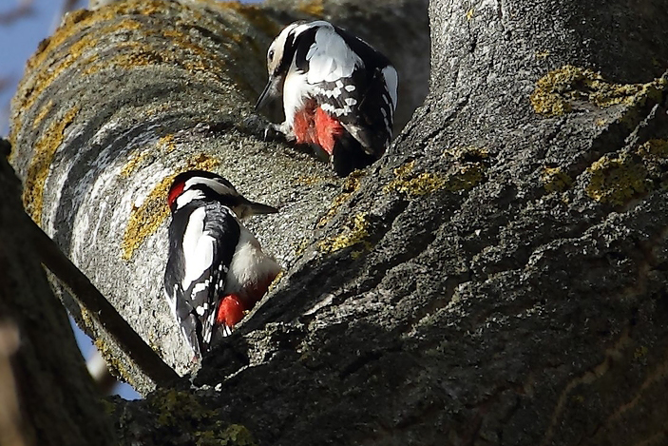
The great spotted woodpecker seen at column 213, row 258 appears at a camera distance of 2.05 m.
The point at column 285, row 335 has a depth from the camera of 1.44 m.
Between the point at column 312, row 126 and the point at column 254, row 158, the object deeper in the scene is the point at column 312, row 126.
The distance between the lens and the point at column 213, row 236 is 2.07 m.
The estimated distance from the point at column 312, row 126 to the great spotted woodpecker seen at column 213, row 258 is 0.49 m.
A straight line from the point at column 213, row 236 to the point at column 285, row 335 would be 0.64 m long.
